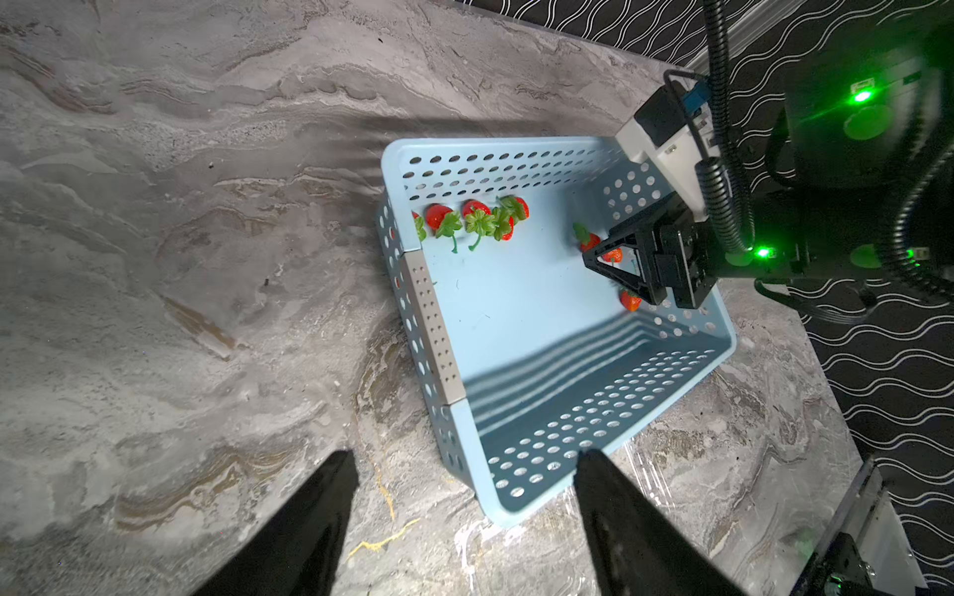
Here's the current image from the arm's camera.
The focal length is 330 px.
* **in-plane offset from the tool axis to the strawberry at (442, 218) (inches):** left: 0.9, then up: 0.3
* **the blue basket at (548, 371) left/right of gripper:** right
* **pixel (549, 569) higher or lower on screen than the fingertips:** lower
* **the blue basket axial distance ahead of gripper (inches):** 7.0
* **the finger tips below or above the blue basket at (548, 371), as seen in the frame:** below
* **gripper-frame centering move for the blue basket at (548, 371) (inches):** right: 2.8, then down: 4.7
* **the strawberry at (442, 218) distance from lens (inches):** 11.0
